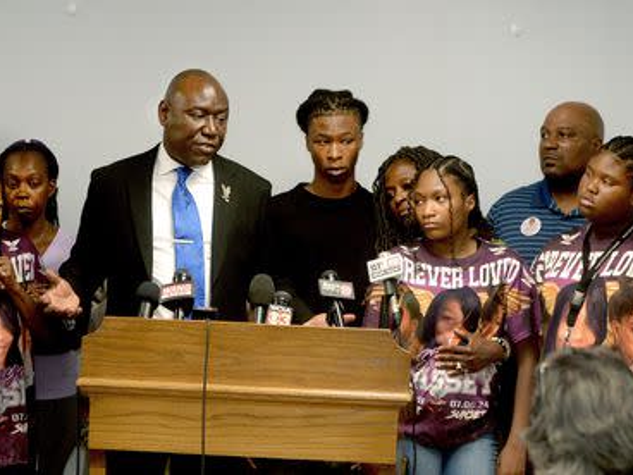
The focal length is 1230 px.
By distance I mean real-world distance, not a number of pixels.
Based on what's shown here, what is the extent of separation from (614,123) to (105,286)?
2654 millimetres

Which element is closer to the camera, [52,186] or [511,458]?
[511,458]

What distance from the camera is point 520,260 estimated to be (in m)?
4.18

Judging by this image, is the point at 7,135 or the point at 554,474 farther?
the point at 7,135

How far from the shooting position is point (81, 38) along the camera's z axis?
583 cm

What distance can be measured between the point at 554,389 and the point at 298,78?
3.61 metres

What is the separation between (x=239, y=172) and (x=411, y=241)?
0.68 metres

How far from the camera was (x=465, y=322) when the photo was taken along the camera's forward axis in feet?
13.3

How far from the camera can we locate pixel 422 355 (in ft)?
13.3

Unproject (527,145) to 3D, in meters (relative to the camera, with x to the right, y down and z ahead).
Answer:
(1.00, -0.44, 5.86)

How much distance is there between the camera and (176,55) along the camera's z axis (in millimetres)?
5828

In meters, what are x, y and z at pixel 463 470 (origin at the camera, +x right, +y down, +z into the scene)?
(0.48, 0.76, 4.01)

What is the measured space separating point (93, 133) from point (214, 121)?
1640 mm

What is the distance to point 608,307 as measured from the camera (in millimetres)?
4009

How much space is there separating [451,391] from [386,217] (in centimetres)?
87

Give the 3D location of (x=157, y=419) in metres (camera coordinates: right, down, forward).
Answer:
(-0.44, 0.50, 3.41)

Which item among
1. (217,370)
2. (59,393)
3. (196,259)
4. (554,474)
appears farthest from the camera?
(59,393)

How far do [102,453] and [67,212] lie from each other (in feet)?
8.36

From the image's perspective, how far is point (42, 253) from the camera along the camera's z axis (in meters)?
4.99

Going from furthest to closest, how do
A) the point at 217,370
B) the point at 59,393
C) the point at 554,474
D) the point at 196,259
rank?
the point at 59,393 → the point at 196,259 → the point at 217,370 → the point at 554,474

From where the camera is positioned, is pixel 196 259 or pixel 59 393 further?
pixel 59 393

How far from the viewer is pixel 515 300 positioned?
13.5 feet

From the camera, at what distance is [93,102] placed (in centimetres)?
581
